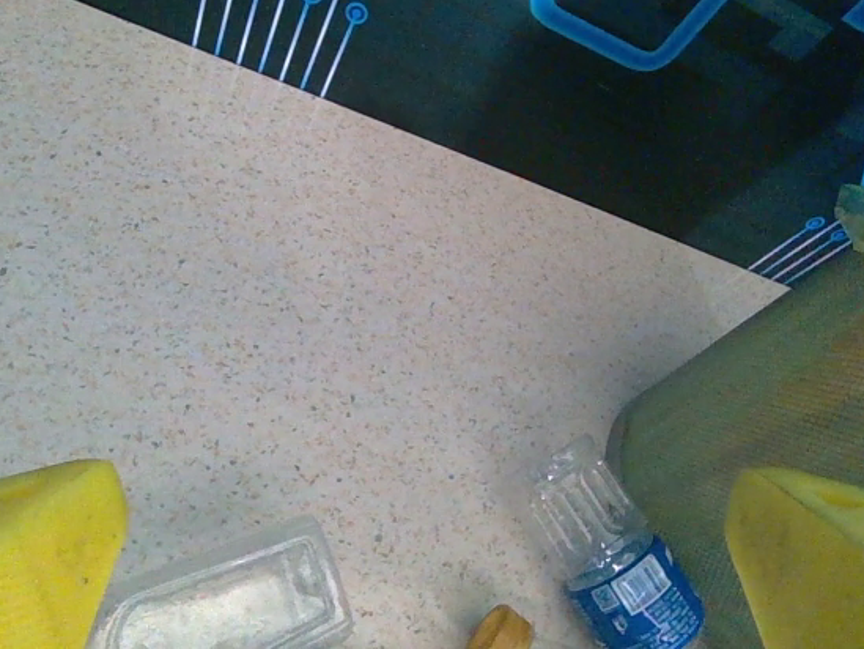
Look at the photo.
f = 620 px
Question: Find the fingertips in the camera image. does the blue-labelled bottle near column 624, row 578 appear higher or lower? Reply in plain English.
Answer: The blue-labelled bottle near column 624, row 578 is lower in the camera image.

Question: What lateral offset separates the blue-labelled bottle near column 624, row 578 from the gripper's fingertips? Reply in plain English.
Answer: 11.1 cm right or so.

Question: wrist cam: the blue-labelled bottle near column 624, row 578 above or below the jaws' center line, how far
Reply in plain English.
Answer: Around 23.0 cm down, I think.

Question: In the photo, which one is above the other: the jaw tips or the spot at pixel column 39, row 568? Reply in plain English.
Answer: In the photo, the jaw tips are above the spot at pixel column 39, row 568.

